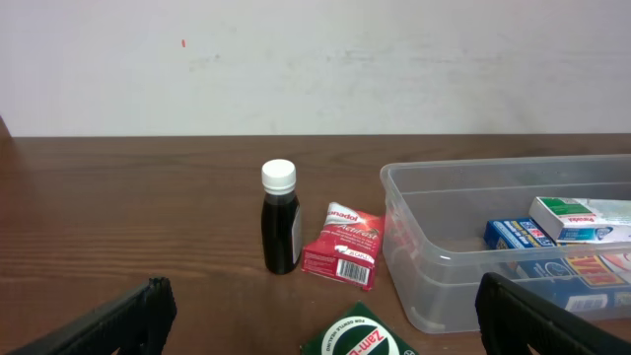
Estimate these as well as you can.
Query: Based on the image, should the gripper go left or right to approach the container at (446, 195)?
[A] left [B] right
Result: B
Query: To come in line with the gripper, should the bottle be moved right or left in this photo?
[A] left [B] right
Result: B
